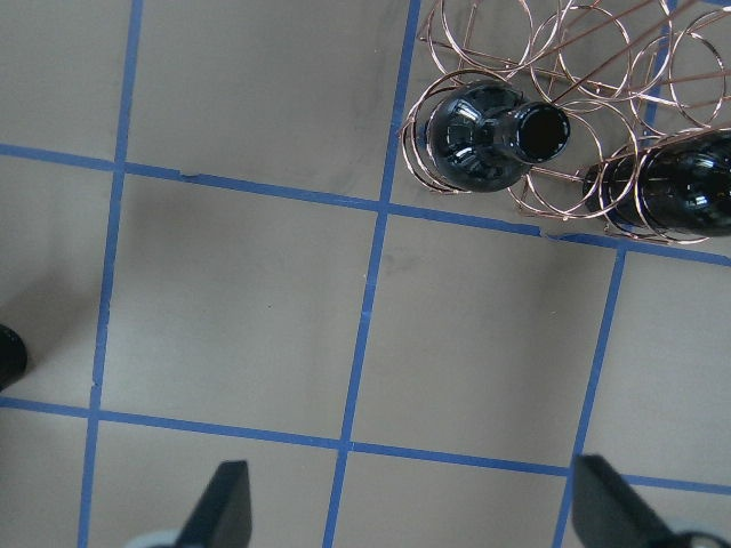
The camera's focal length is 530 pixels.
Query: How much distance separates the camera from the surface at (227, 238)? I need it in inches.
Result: It's 19.4 inches away.
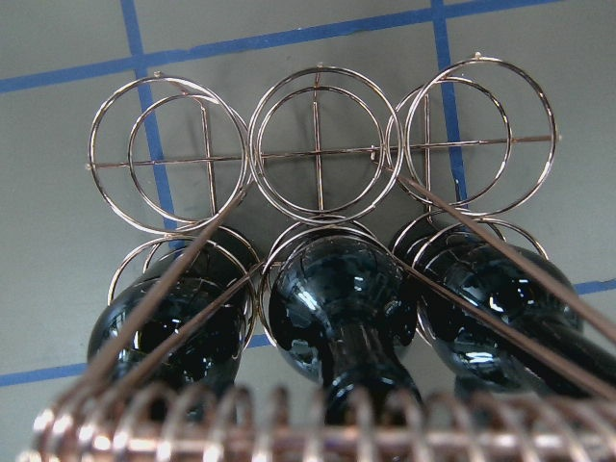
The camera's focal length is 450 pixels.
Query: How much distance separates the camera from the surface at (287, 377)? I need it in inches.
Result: It's 15.0 inches away.
